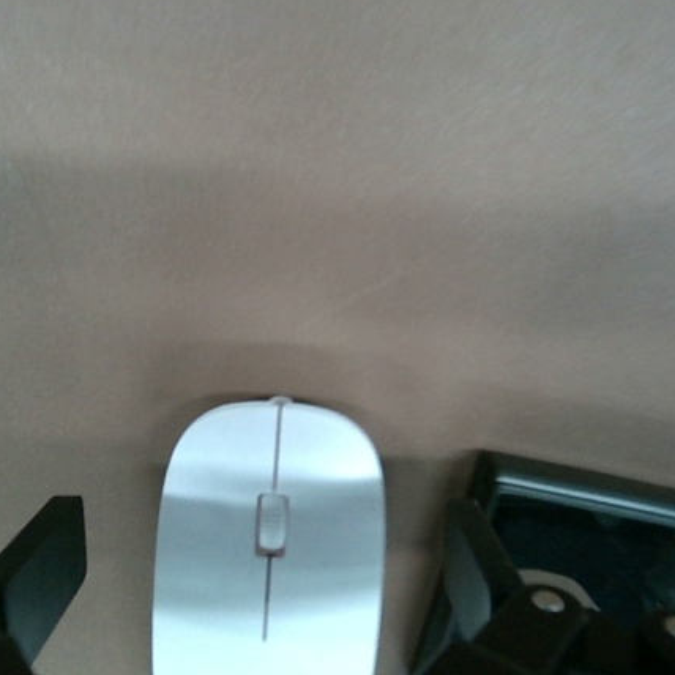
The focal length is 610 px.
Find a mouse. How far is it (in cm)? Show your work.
Location: (272, 516)
Endpoints: (158, 536), (385, 536)
Apparent size = 385 - 158 = 227 px
Actual size: about 5.5 cm
Distance from the camera = focal length * actual size / apparent size = 610 * 5.5 / 227 = 14.8 cm
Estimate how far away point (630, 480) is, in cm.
16.4
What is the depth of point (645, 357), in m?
0.157
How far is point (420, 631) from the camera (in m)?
0.176
